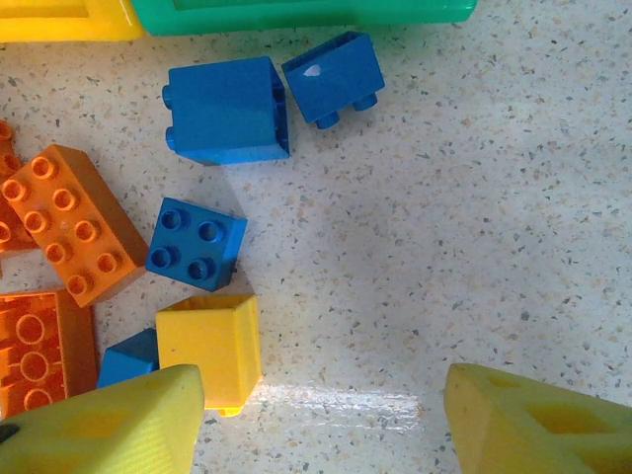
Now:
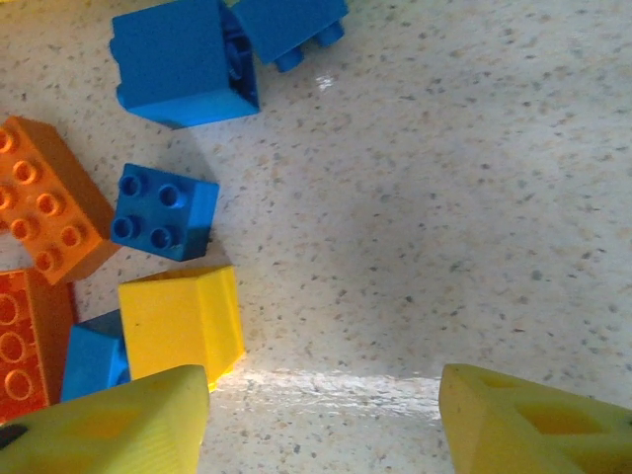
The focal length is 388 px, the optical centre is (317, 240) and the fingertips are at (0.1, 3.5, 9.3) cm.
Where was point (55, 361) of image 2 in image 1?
[78, 382]
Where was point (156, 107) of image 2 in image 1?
[206, 151]
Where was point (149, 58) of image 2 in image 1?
[202, 108]
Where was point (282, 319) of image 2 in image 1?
[299, 346]
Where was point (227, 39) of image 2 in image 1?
[273, 95]
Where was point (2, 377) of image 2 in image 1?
[22, 396]
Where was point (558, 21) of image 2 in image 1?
[550, 104]
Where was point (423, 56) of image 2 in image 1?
[438, 122]
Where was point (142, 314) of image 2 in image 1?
[179, 341]
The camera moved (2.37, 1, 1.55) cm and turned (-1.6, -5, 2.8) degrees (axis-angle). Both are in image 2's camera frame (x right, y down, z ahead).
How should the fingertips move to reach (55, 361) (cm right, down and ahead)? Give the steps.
In image 1: (78, 382)
Lens distortion: small
Corrected for the turn = (78, 382) rotated by (1.6, 5, -2.8) degrees = (131, 374)
Shift in x = 131 − 55 = 76 px
Pixels from centre = 131 − 317 = -186 px
Depth = (focal length × move right − pixels from centre × move ahead) ÷ shift = (388 × 2.37 − (-186) × 1.55) ÷ 76 = (919.56 − (-288.3)) ÷ 76 = 1207.86 ÷ 76 = 15.9 cm
Right of the camera ≈ -10.9 cm
Down from the camera ≈ 5.0 cm
Offset = (right, down, depth) − fingertips = (-10.9, 5.0, 15.9) − (0.1, 3.5, 9.3) = (-11.0, 1.5, 6.6) cm
Between the fingers? no
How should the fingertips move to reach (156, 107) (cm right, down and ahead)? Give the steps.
In image 1: (206, 151)
Lens distortion: small
Corrected for the turn = (206, 151) rotated by (1.6, 5, -2.8) degrees = (237, 146)
Shift in x = 237 − 156 = 81 px
Pixels from centre = 237 − 317 = -80 px
Depth = (focal length × move right − pixels from centre × move ahead) ÷ shift = (388 × 2.37 − (-80) × 1.55) ÷ 81 = (919.56 − (-124)) ÷ 81 = 1043.56 ÷ 81 = 12.9 cm
Right of the camera = (x − centre x) × depth ÷ focal length = (156 − 317) × 12.9 ÷ 388 = -5.4 cm
Down from the camera = (y − centre y) × depth ÷ focal length = (107 − 240) × 12.9 ÷ 388 = -4.4 cm
Offset = (right, down, depth) − fingertips = (-5.4, -4.4, 12.9) − (0.1, 3.5, 9.3) = (-5.5, -7.9, 3.6) cm
Between the fingers? no
